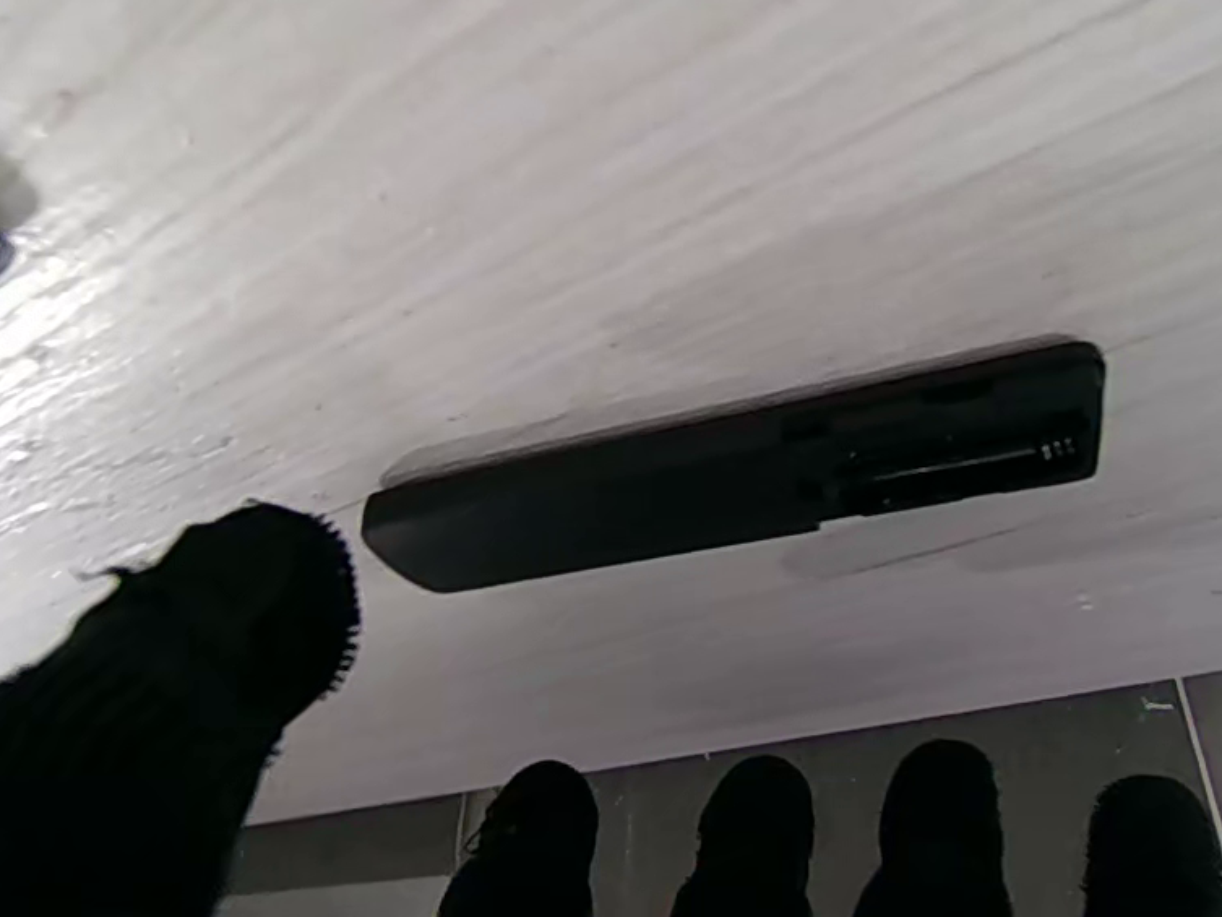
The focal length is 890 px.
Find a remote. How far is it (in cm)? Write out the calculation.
Pixel: (734, 471)
Opposite edges: (379, 555), (1100, 402)
Span in pixels = √((1100 - 379)² + (555 - 402)²) = 737 px
Real span ≈ 14.6 cm
Depth = focal length × real span / span in pixels = 890 × 14.6 / 737 = 17.6 cm
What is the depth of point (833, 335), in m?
0.15
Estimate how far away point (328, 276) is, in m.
0.13
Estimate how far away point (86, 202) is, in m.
0.12
